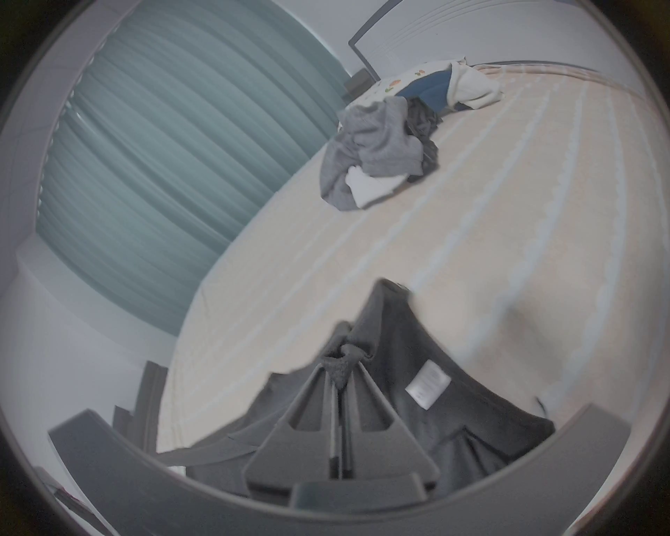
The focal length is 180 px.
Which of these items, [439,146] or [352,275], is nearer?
[352,275]

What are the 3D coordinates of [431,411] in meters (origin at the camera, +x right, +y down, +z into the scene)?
(0.066, 0.097, 0.094)

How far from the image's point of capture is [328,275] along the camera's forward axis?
10.51 inches

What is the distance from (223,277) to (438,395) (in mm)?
882

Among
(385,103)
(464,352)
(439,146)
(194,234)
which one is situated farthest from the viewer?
(194,234)

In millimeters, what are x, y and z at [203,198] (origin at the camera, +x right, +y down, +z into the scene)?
(-1043, -558, 1185)

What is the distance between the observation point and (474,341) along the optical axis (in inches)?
4.36

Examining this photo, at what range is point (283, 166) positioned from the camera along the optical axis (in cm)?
126.1

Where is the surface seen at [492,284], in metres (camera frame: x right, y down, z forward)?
(0.131, 0.014, 0.121)

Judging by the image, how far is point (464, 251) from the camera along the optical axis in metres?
0.153

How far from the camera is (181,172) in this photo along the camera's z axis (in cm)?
101.5

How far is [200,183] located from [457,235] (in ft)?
5.338

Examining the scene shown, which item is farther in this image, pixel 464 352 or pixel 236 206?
pixel 236 206

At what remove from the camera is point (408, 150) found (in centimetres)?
21.8

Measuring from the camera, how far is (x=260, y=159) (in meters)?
1.182

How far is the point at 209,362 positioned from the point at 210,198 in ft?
4.346

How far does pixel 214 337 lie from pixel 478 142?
73.6 cm

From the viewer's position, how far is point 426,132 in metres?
0.295

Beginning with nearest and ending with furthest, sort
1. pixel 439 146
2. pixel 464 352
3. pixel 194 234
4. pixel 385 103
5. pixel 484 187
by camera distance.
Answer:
pixel 464 352
pixel 484 187
pixel 385 103
pixel 439 146
pixel 194 234

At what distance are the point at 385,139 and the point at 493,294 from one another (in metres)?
0.243

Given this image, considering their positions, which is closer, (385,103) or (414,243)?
(414,243)

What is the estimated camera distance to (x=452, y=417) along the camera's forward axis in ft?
0.277

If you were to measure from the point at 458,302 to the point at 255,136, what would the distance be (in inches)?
60.10
